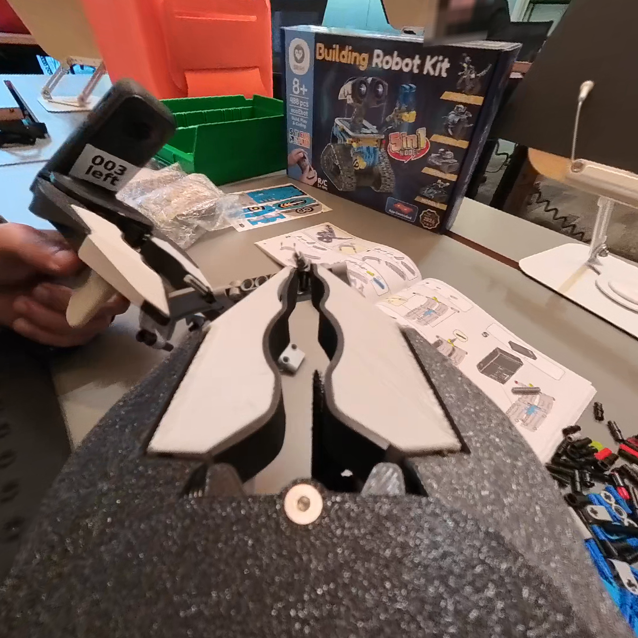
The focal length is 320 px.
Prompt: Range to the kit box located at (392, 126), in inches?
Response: 17.1 inches.

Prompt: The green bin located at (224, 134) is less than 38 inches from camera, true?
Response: Yep.

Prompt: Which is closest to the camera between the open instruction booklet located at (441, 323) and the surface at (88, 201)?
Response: The surface at (88, 201).

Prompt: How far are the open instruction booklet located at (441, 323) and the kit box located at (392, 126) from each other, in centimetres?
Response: 29.8 centimetres.

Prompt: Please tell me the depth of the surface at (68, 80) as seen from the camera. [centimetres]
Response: 116.3 centimetres.

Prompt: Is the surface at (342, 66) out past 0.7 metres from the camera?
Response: Nope.

